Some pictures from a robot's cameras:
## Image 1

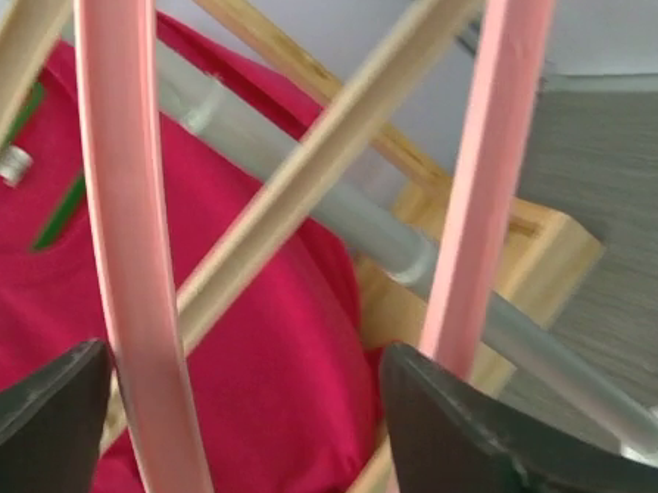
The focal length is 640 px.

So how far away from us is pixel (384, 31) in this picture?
0.71 m
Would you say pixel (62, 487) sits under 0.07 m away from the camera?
No
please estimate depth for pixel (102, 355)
0.13 m
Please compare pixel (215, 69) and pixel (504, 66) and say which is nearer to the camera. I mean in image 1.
Pixel (504, 66)
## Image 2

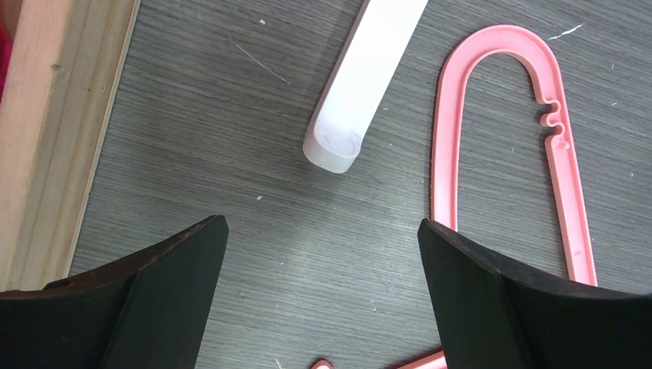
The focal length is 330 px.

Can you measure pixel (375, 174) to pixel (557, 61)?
0.13 m
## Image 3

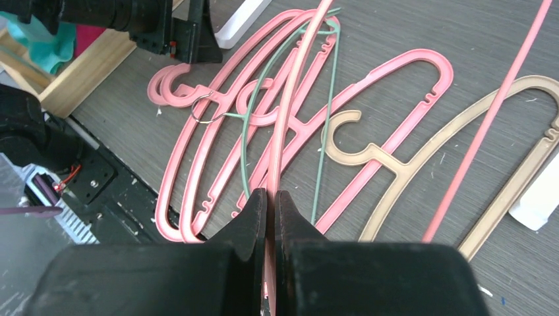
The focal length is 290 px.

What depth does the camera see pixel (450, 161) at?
0.35 m
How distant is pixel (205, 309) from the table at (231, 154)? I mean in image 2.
0.10 m
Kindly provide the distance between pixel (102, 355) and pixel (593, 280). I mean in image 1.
0.48 m
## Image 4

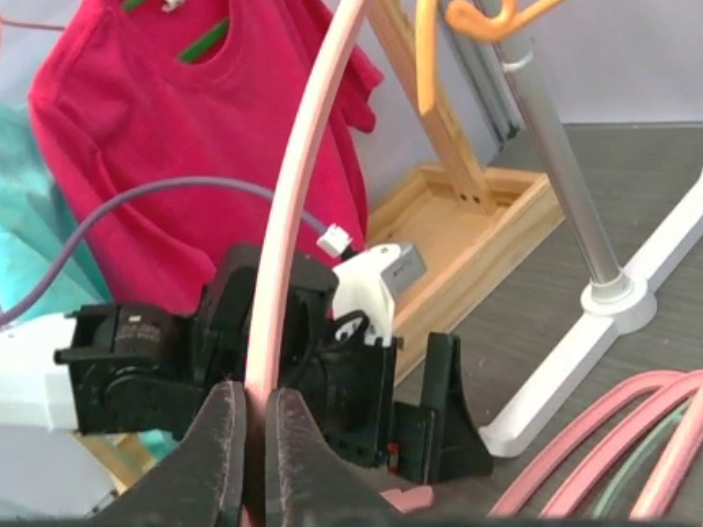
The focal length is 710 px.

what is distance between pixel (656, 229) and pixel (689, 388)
0.22 m
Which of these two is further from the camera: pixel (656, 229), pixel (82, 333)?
Pixel (656, 229)
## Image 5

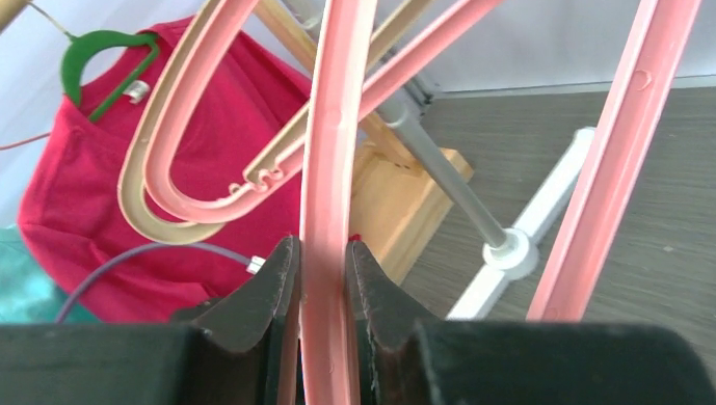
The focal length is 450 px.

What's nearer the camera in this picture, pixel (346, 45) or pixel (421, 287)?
Pixel (346, 45)
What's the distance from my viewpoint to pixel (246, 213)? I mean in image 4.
0.67 m
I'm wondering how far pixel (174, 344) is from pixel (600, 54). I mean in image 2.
0.29 m
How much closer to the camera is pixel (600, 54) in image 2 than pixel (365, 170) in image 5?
0.63 m
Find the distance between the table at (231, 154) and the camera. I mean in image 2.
0.20 m
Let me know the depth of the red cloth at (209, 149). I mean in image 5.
0.55 m
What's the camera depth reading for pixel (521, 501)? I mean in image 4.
0.53 m
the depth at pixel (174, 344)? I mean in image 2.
0.10 m
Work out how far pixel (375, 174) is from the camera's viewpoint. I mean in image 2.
0.21 m
